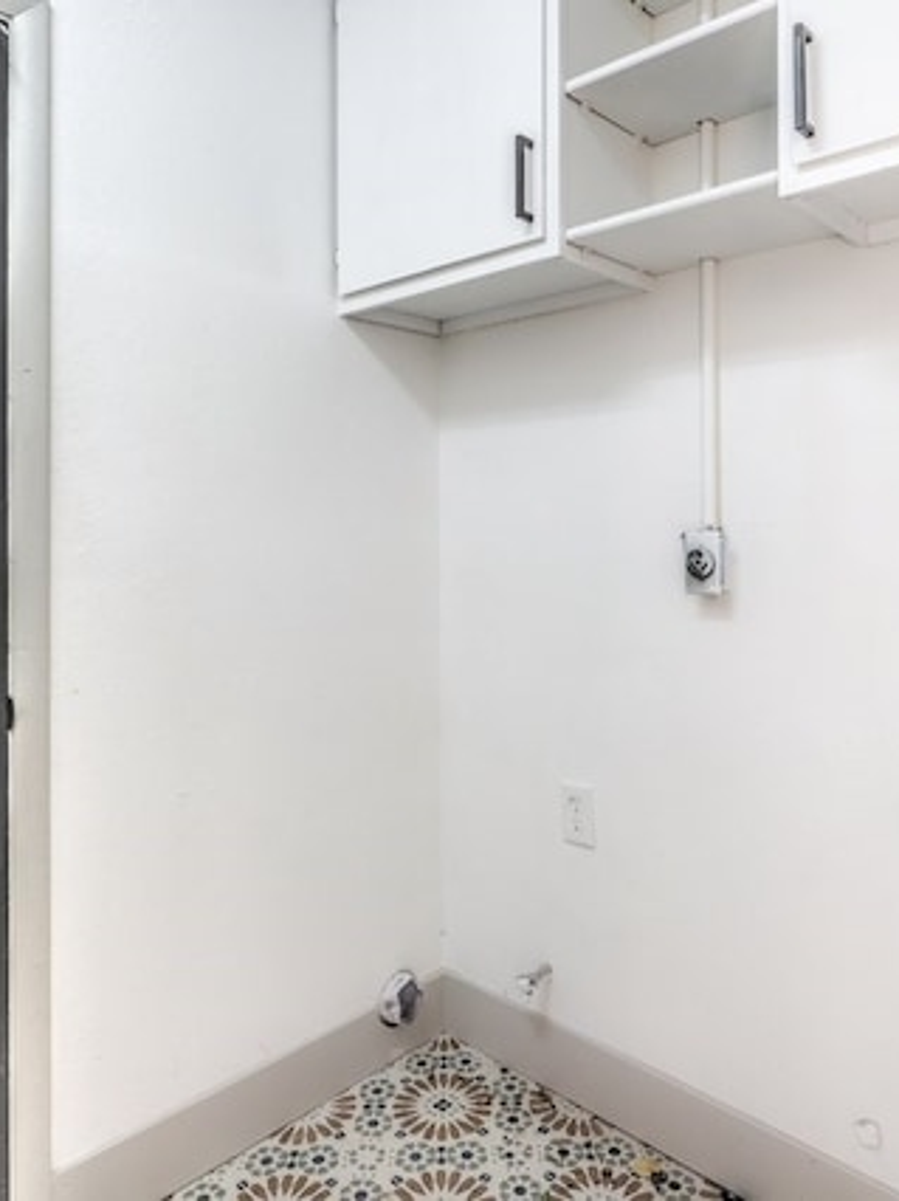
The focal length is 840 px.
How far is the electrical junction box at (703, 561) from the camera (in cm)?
149.8
